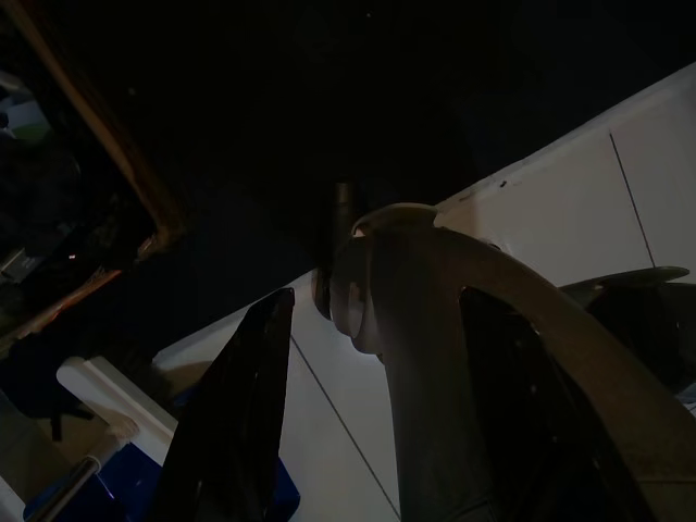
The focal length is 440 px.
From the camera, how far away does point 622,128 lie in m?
0.70

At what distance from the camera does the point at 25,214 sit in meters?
0.48

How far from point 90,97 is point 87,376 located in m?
0.34

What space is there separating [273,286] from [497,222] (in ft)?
1.17

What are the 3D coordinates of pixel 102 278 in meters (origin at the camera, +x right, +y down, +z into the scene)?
(-0.260, 0.020, 0.463)

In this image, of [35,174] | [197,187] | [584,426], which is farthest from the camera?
[197,187]

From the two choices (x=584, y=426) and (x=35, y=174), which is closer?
(x=584, y=426)

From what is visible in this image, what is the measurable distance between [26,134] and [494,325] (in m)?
0.55

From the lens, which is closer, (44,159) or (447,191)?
(44,159)

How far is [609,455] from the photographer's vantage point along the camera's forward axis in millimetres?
65

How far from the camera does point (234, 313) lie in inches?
26.40

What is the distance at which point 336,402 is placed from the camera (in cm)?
70.9

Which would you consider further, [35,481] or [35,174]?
[35,481]

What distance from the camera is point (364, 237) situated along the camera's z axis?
0.33 meters

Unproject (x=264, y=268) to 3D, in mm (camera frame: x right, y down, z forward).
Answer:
(-128, 13, 661)

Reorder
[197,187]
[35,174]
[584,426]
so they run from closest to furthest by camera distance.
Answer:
[584,426] → [35,174] → [197,187]

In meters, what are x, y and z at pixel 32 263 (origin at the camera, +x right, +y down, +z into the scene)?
(-0.355, 0.005, 0.492)

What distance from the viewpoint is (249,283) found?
2.176 ft

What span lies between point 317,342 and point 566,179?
1.528 ft

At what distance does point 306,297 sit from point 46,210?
0.35 m

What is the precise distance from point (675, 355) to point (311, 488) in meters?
0.60

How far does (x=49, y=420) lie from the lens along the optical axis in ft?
2.17

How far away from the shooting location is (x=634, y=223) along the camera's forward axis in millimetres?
732
